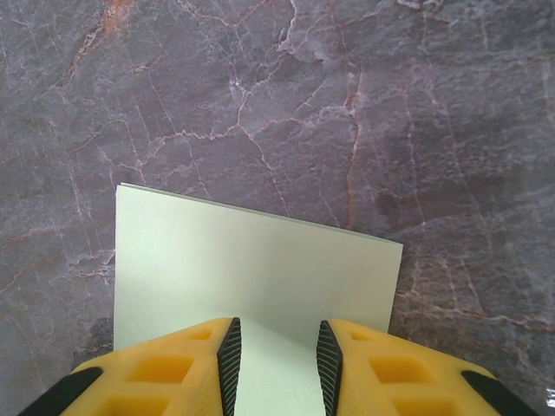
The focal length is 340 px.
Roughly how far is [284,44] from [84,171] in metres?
0.087

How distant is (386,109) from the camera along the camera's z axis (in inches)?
3.13

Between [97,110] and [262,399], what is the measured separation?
0.364 feet

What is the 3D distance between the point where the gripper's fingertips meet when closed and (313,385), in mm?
19

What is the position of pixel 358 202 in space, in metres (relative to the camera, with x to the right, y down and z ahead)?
(0.019, -0.001, 0.085)

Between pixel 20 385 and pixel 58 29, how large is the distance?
0.529 feet

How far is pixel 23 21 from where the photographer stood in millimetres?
128

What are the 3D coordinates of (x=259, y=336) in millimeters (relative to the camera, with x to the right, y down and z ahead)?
(-6, 40, 102)

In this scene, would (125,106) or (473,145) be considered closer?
(473,145)

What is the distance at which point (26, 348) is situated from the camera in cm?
15.5

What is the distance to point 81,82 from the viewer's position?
0.119 m

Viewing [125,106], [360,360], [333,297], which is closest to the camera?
[360,360]

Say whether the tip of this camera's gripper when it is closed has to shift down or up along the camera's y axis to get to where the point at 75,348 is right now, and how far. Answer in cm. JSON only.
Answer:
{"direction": "down", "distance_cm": 2.5}

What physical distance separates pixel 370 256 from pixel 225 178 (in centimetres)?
4.6

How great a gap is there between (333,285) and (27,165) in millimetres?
133

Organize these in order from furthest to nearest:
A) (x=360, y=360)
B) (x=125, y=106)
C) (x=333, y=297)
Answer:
1. (x=125, y=106)
2. (x=333, y=297)
3. (x=360, y=360)

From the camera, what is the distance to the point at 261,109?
0.093 m

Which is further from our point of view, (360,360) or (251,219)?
(251,219)

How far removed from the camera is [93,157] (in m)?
0.122

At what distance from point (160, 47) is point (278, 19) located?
0.040m

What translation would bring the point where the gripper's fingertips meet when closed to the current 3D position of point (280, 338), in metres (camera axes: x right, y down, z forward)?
(-0.001, 0.004, 0.006)

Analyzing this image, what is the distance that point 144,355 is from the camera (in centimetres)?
6.9

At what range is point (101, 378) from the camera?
60mm

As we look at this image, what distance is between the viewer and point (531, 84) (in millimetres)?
68

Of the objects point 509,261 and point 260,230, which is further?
point 260,230

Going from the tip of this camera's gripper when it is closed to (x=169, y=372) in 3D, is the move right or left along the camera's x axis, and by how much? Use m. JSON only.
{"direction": "left", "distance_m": 0.024}

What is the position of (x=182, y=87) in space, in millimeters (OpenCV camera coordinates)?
(-30, -36, 102)
